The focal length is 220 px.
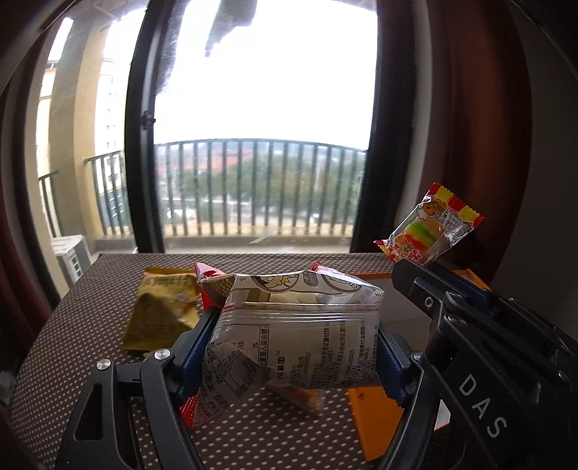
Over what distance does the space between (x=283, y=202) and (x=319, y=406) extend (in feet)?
1.968

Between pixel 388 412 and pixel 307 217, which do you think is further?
pixel 307 217

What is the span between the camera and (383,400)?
0.561 feet

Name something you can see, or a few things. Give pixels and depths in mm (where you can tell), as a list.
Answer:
- dotted brown bench (72, 362)
- white snack bag (293, 333): 80 mm
- yellow packet (163, 307): 278 mm
- balcony railing (260, 181): 666 mm
- small candy packet (430, 230): 109 mm
- dark-framed window (141, 145)

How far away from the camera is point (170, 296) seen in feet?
0.943

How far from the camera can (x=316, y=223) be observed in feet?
2.515

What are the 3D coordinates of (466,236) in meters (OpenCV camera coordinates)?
(0.514, -0.039, 0.514)

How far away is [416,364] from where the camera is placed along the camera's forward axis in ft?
0.202

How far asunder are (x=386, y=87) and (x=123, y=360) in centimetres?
89.7

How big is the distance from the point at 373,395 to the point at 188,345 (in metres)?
0.207

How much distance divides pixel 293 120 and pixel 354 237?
1.452 feet

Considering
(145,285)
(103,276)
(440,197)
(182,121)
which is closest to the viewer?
(440,197)

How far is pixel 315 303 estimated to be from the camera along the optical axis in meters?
0.088

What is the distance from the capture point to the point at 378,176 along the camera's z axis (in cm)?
64.7

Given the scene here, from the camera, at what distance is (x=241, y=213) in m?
0.709

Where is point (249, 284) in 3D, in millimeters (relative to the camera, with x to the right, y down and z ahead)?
(-18, 14, 89)

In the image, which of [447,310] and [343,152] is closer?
[447,310]

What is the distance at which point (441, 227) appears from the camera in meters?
0.104
